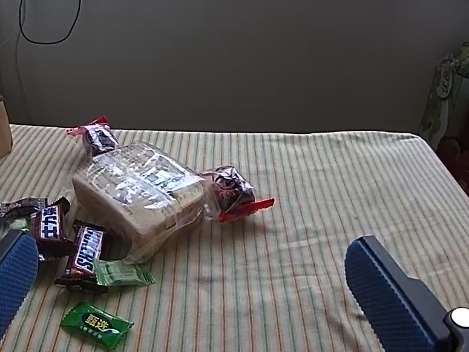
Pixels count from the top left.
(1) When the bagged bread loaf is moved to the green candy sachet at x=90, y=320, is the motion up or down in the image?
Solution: down
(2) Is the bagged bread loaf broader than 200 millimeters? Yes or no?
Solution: no
